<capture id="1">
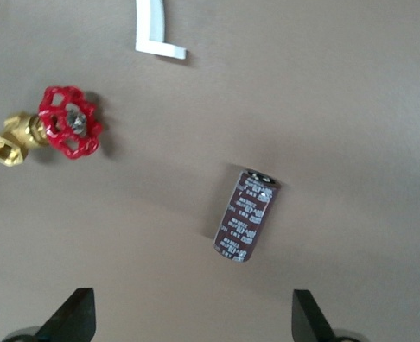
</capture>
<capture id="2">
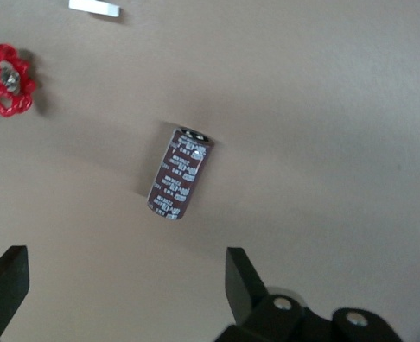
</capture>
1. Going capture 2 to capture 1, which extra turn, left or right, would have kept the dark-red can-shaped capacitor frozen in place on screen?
right
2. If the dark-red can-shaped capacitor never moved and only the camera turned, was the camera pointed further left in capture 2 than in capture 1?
no
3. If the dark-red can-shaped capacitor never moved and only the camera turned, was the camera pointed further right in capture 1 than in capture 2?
no
